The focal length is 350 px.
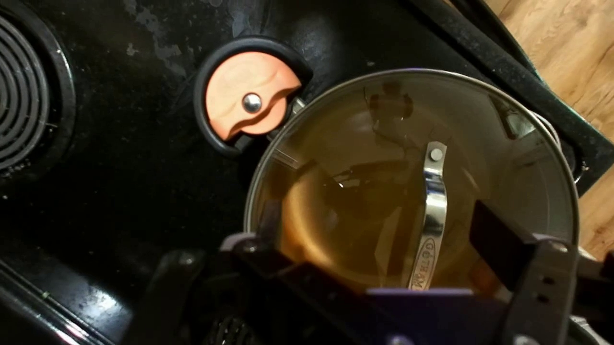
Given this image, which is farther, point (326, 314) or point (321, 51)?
point (321, 51)

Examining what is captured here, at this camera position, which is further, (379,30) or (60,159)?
(60,159)

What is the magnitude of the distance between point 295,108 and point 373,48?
0.172 metres

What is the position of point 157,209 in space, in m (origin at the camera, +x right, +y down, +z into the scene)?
(-0.175, 0.041, 0.403)

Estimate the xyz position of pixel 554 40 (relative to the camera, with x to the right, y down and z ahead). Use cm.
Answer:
(80.8, -44.1, 116.4)

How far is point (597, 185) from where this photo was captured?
4.062 feet

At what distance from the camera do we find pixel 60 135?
15.41 inches

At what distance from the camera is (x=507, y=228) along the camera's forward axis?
13.1 centimetres

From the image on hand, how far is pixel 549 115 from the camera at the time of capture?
1.145 feet

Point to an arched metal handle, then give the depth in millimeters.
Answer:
(434, 206), 187 millimeters

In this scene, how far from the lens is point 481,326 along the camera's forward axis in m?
0.084

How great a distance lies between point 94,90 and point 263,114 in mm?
273

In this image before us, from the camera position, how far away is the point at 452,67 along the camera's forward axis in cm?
35.3

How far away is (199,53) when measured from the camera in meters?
0.370

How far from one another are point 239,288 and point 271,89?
0.130m

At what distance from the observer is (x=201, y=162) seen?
391 mm

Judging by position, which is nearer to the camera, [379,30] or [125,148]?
[379,30]

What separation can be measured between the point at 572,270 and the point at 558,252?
0.014 m
